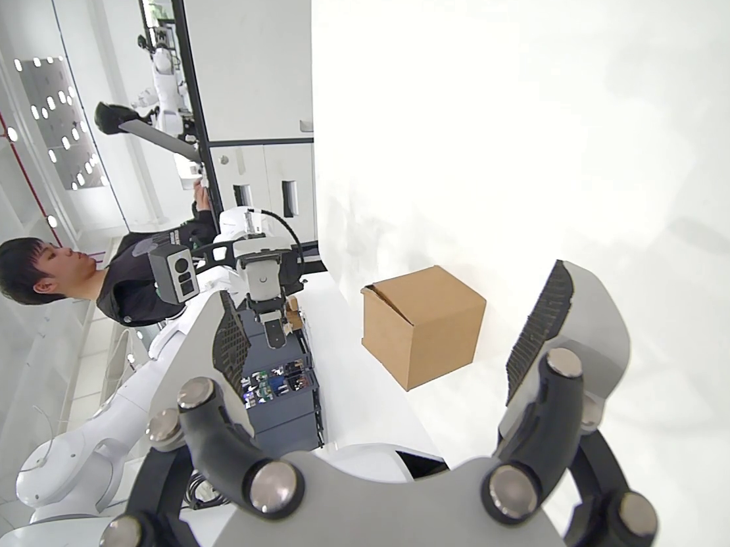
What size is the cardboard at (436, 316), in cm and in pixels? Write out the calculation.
Real span ≈ 12.8 cm
Edge pixels: (366, 347), (481, 297)
Span in the image = √((481 − 366)² + (347 − 297)²) = 125 px
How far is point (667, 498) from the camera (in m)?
0.176
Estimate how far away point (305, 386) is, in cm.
433.4
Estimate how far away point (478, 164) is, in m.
0.267
